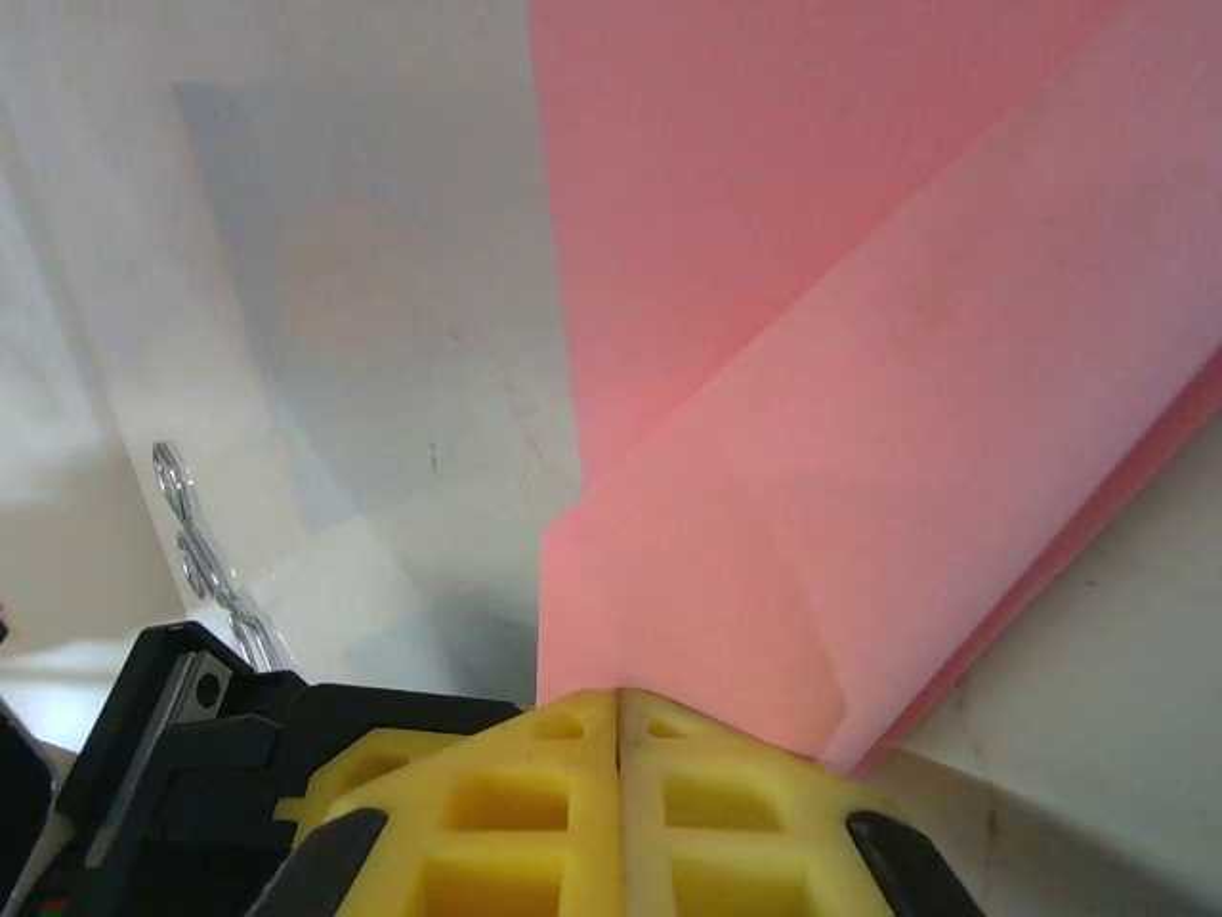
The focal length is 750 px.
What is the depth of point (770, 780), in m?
0.070
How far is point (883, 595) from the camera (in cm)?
7.6
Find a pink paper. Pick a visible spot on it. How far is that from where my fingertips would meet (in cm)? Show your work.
Where the fingertips would meet: at (618, 726), depth ≈ 9.4 cm
Pink paper: at (787, 564), depth ≈ 8.4 cm
Forward = object depth − fingertip depth = 8.4 − 9.4 = -1.0 cm
Right of the fingertips ≈ 1.9 cm
Down from the fingertips ≈ -2.2 cm
Straight-line distance = √(forward² + right² + down²) = √((-1.0)² + 1.9² + (-2.2)²) = 3.1 cm
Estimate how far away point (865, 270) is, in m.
0.069
